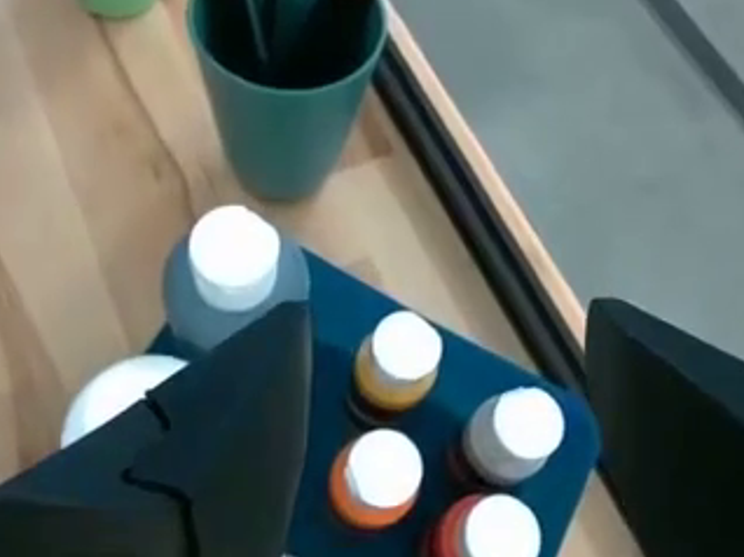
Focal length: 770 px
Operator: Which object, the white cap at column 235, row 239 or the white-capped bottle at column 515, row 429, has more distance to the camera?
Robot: the white-capped bottle
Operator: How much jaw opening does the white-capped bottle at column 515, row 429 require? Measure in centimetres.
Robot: 3.2 cm
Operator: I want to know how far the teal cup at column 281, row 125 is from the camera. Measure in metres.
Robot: 0.336 m
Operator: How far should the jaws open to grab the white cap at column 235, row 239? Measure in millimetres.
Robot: 27 mm
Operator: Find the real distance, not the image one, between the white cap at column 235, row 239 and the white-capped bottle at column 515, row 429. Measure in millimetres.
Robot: 129 mm
